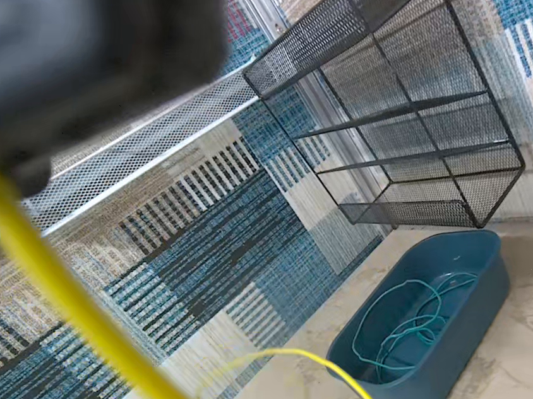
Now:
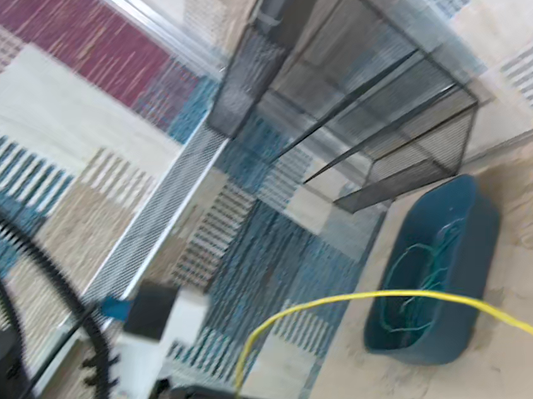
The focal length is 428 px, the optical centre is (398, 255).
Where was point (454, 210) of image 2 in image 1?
[460, 261]
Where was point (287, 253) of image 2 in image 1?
[270, 236]
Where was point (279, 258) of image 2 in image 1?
[261, 237]
